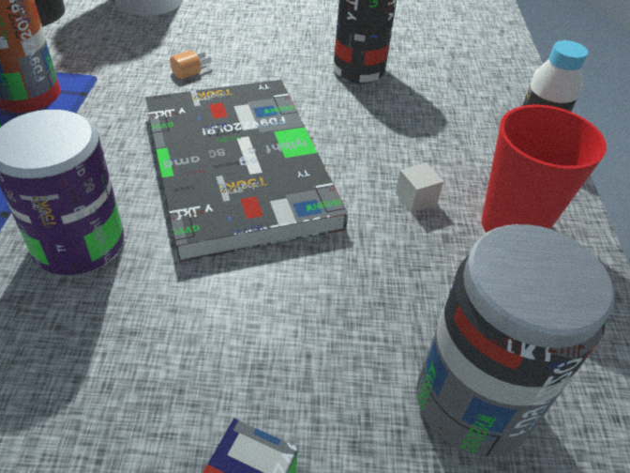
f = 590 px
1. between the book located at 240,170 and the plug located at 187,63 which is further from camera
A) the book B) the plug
B
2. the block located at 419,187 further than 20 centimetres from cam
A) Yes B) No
A
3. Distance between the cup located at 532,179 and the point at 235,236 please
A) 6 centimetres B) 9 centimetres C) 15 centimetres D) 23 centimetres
D
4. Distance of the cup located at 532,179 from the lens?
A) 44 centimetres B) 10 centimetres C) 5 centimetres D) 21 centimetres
A
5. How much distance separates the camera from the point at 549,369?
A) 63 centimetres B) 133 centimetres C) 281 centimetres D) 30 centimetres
D
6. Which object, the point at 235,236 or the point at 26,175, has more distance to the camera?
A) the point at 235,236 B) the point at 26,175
A
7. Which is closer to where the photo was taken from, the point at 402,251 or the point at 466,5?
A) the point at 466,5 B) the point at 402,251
B
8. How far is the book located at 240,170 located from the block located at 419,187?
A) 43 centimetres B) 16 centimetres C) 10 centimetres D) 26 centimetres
B
